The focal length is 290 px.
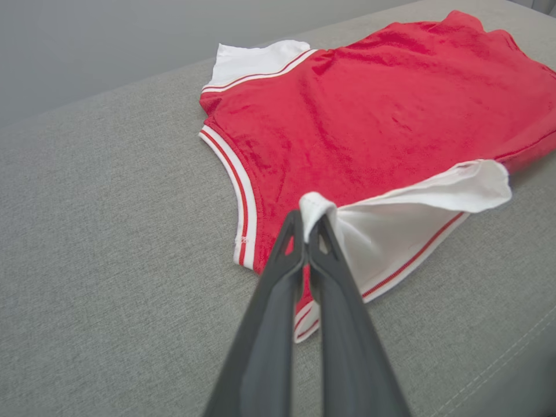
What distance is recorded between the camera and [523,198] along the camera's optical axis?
0.775ft

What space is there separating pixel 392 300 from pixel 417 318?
2.0 cm

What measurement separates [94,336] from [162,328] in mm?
47

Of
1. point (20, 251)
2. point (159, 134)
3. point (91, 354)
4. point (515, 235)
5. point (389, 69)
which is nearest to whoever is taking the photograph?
point (91, 354)

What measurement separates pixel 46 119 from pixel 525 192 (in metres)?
0.544

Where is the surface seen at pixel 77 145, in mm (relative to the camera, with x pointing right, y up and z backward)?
(-219, 69, -317)

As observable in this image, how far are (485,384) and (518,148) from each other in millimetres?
207

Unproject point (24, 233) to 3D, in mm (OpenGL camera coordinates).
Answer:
(-220, -22, -254)

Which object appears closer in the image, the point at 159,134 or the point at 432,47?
the point at 159,134

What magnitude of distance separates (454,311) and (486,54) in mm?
345

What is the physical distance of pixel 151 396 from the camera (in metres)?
0.182

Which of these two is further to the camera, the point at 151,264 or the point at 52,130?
the point at 52,130

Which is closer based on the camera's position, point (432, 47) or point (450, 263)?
point (450, 263)

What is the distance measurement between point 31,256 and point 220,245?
157 millimetres

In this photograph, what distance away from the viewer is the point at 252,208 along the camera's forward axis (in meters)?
0.241

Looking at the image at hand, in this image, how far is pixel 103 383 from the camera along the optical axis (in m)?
0.187

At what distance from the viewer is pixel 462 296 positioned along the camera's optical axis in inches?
7.97

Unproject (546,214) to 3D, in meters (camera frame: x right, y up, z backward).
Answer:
(0.237, -0.006, -0.228)

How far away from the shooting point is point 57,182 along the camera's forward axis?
285 millimetres

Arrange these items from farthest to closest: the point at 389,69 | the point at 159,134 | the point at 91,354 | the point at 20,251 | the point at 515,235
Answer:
the point at 389,69
the point at 159,134
the point at 20,251
the point at 515,235
the point at 91,354

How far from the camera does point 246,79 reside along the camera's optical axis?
1.098ft

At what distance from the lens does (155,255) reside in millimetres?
229

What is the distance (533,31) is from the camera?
0.397m
